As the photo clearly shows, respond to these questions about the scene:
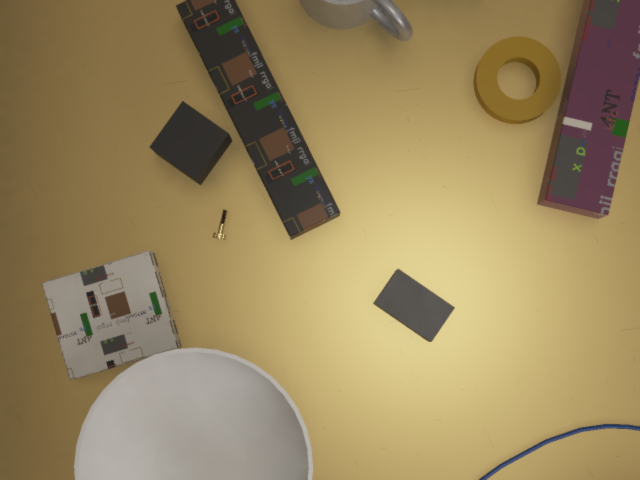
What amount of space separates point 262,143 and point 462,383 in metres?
0.23

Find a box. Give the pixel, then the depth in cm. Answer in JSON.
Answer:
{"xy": [111, 314], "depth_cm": 100.4}

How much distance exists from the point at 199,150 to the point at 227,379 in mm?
169

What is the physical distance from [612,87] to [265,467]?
1.245ft

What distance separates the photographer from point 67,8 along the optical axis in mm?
1048

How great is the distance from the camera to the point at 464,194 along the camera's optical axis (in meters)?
1.04

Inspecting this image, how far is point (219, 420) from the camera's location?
3.361ft

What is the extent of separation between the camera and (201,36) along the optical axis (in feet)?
3.30

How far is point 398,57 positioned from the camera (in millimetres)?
1046

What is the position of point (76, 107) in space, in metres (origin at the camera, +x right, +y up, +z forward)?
(-0.185, 0.101, 1.043)

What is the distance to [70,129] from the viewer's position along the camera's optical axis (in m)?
1.04

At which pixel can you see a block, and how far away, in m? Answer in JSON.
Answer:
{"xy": [414, 305], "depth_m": 1.000}

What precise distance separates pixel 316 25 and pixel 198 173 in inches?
5.98

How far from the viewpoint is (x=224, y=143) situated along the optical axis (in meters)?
1.01

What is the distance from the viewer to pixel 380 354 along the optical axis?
1.03m

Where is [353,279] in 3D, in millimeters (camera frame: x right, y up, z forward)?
(25, -30, 1035)
